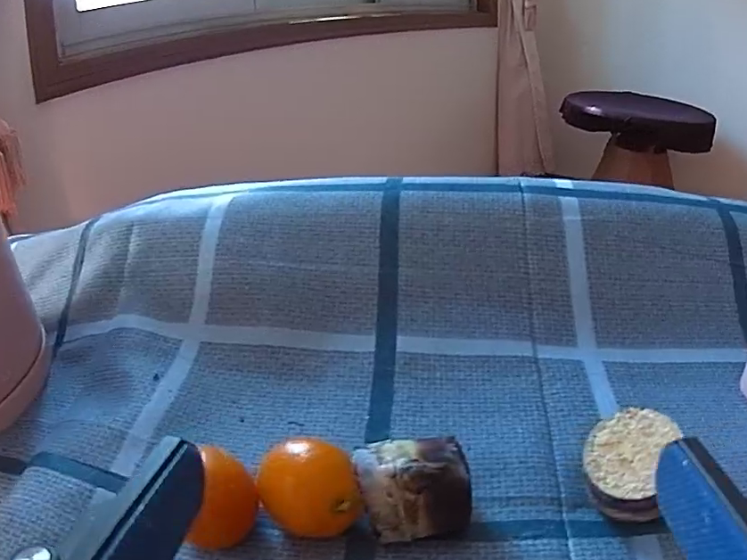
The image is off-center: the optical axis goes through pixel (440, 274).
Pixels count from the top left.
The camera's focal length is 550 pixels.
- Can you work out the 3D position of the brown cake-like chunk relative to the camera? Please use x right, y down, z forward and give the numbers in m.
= (-0.005, 0.065, 0.166)
